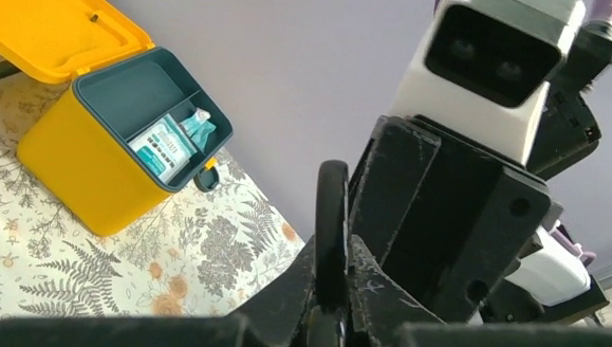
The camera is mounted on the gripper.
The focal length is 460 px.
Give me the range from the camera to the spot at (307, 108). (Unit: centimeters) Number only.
85.6
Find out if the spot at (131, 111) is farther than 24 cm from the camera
Yes
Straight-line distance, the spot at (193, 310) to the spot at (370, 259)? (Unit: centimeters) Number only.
55.6
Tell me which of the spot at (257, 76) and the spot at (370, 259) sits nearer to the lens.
spot at (370, 259)
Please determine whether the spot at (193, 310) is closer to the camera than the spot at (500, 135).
No
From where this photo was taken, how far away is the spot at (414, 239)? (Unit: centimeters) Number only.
17.0
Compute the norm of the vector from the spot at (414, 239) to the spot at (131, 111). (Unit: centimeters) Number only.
47.5
